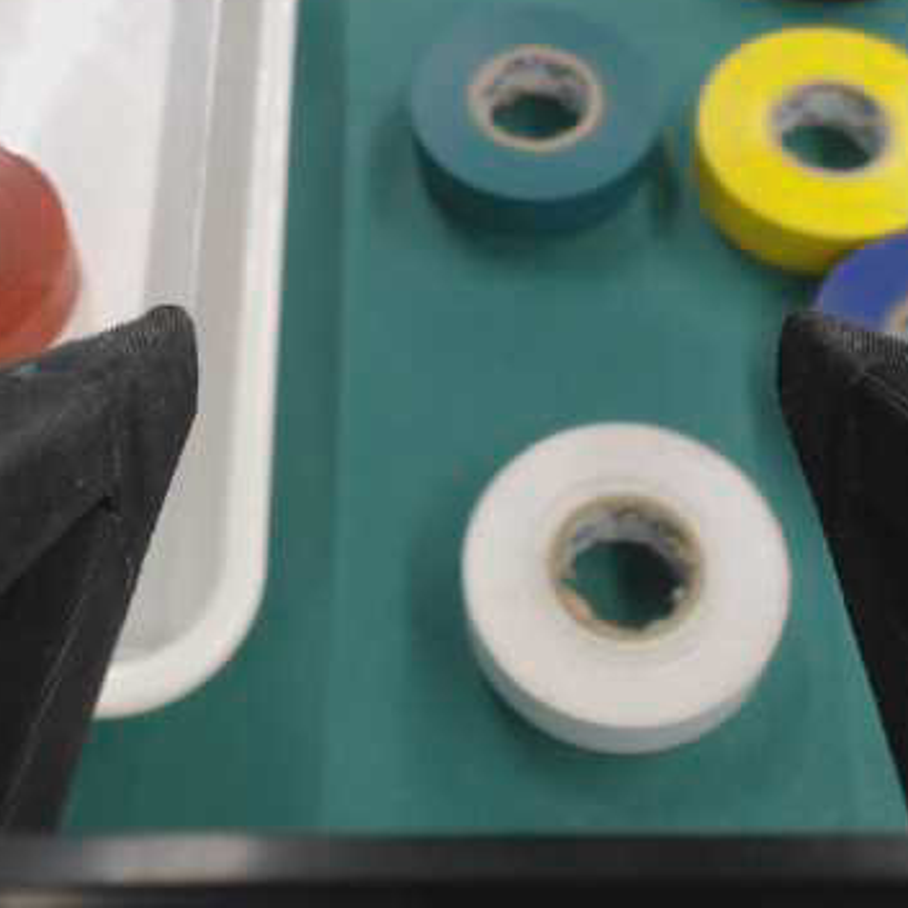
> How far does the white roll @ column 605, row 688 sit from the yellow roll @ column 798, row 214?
146 mm
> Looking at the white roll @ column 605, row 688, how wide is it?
75 mm
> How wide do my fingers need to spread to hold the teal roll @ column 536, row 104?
69 mm
